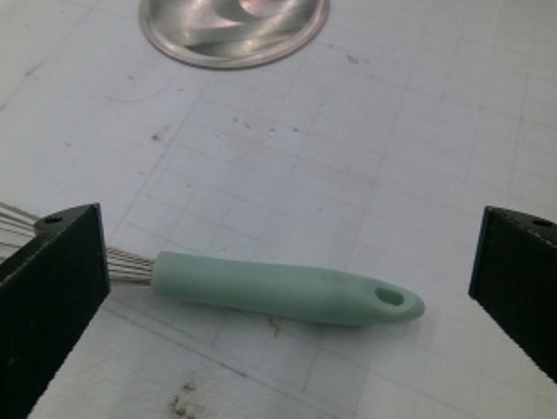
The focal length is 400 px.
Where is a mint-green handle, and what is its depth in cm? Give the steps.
Position in the image: (304, 294)
Opposite edges: (154, 276), (423, 306)
Apparent size = sqrt((423 - 154)^2 + (306 - 276)^2) = 271 px
True size ≈ 12.3 cm
Depth = focal length * true size / apparent size = 400 * 12.3 / 271 = 18.2 cm
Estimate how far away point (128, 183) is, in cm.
23.5
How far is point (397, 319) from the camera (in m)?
0.177
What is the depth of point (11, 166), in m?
0.245
